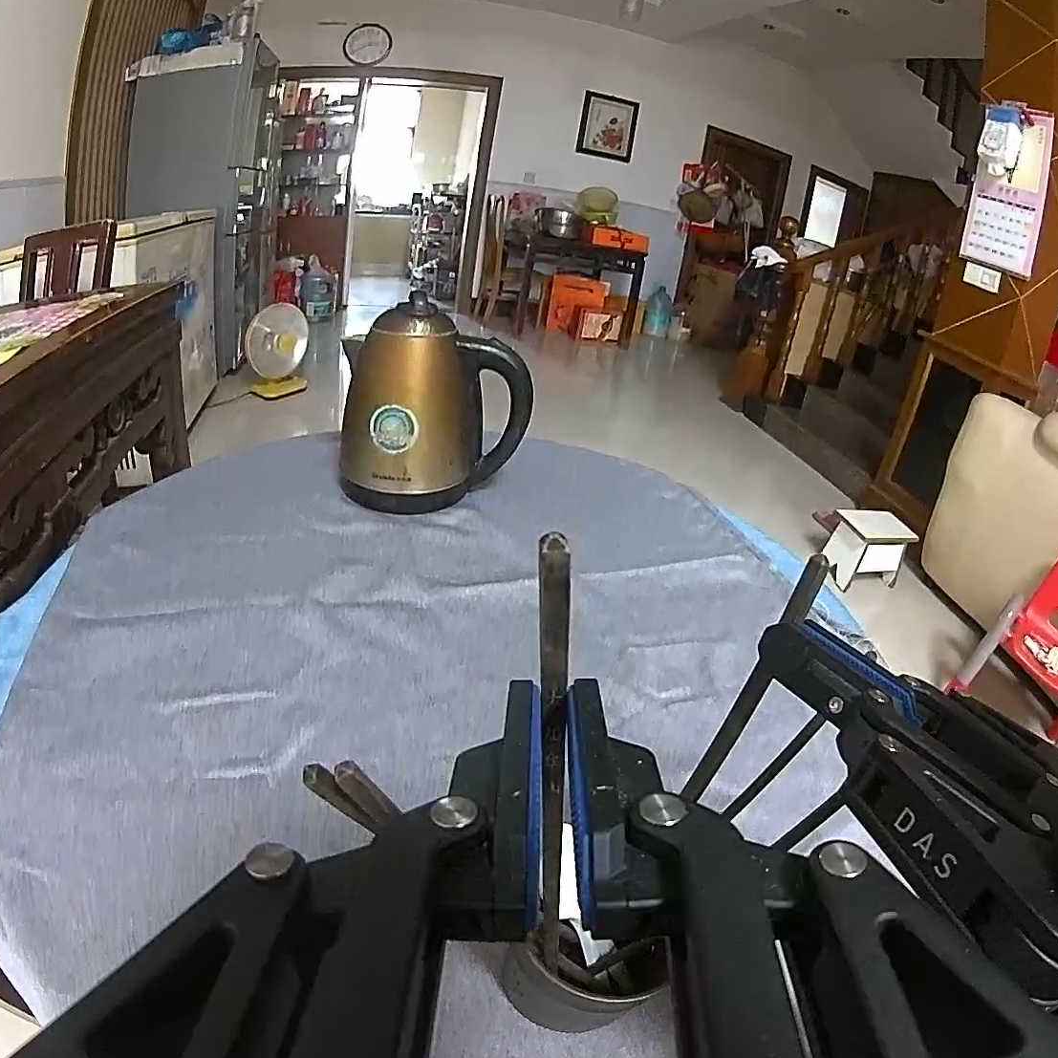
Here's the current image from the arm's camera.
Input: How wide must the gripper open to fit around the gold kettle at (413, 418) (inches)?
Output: around 8 in
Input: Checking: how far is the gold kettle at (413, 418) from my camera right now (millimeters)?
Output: around 576 mm
